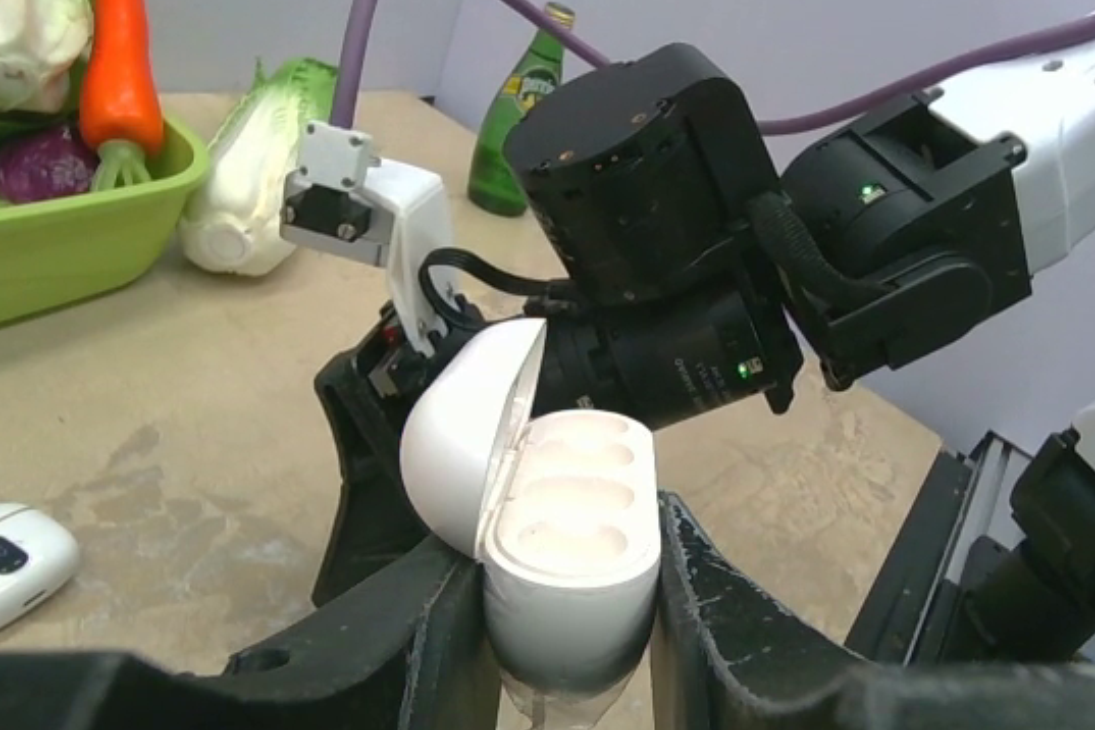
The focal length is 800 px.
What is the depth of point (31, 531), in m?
0.302
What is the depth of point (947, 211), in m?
0.241
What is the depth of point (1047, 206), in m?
0.251
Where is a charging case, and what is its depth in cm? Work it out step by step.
Pixel: (543, 498)
Opposite edges: (465, 349), (637, 661)
Span in the image = √((637 - 465)² + (661 - 349)²) = 356 px
Physical span ≈ 5.4 cm
Depth = focal length × physical span / span in the image = 800 × 5.4 / 356 = 12.1 cm
